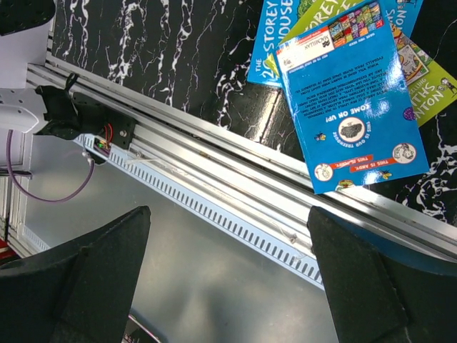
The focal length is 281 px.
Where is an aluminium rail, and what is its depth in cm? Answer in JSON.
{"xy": [214, 150], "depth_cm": 49.9}
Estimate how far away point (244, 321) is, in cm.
51.3
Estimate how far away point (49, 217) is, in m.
0.77
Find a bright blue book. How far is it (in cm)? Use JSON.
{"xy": [353, 100], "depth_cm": 32.2}
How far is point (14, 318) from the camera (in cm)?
5.9
